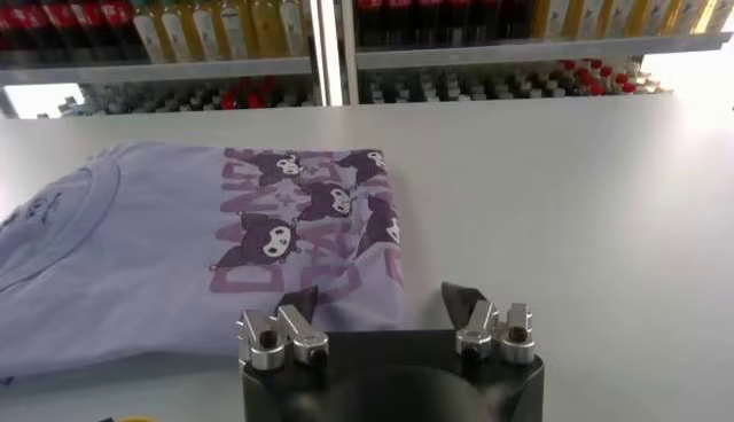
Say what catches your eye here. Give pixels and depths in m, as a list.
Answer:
- print clearly (304, 224): 0.269 m

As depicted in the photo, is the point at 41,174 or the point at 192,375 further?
the point at 41,174

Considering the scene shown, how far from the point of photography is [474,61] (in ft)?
3.013

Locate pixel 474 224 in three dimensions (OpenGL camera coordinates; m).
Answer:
(0.076, -0.006, -0.282)

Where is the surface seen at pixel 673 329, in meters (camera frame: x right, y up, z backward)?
(0.163, -0.062, -0.204)

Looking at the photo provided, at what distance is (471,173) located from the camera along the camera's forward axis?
1.108 ft

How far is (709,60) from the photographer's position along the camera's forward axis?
0.988m

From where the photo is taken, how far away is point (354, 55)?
0.912 metres

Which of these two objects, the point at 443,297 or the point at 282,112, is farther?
the point at 282,112

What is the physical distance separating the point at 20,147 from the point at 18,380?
35.4 centimetres

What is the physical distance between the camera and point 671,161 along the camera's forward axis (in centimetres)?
33.8

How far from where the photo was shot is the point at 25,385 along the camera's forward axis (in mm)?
197

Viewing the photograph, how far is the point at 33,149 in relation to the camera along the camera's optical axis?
42.5cm

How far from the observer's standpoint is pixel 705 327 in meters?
0.204

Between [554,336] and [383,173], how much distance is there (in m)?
0.168

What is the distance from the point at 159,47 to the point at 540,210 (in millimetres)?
1028

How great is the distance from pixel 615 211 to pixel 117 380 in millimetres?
341

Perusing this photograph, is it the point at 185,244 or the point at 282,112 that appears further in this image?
the point at 282,112
